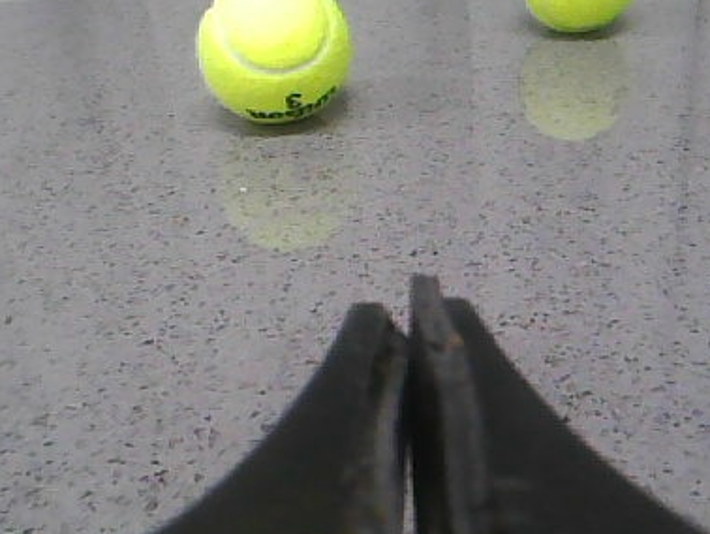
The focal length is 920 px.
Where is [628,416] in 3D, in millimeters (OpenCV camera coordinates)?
(69, 37, 235)

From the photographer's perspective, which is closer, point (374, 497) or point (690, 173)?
point (374, 497)

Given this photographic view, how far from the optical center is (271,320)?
0.285 metres

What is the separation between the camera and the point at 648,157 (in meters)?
0.364

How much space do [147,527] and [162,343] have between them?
0.238 feet

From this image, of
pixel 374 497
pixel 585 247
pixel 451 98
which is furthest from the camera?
pixel 451 98

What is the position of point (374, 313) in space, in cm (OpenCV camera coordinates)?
(0.3, 0.6, 11.8)

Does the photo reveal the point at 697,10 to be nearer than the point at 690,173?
No

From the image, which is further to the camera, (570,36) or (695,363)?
(570,36)

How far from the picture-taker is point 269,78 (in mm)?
391

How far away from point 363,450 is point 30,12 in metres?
0.645

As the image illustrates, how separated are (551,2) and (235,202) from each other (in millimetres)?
235

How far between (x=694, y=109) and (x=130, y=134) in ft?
0.847

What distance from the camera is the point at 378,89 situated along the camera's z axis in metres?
0.459

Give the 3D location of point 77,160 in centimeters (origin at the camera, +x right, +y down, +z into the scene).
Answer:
(-12.0, -4.6, 40.6)

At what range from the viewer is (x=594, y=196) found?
1.112 feet

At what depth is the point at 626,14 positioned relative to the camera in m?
0.544

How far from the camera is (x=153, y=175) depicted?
0.386 metres

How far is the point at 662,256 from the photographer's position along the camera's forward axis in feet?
0.979

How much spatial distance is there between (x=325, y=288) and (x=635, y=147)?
0.515ft

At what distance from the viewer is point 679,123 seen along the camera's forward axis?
1.285ft

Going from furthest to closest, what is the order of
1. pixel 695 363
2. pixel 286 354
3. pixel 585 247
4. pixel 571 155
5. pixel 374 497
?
pixel 571 155 > pixel 585 247 > pixel 286 354 > pixel 695 363 > pixel 374 497

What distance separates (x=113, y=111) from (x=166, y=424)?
0.814ft
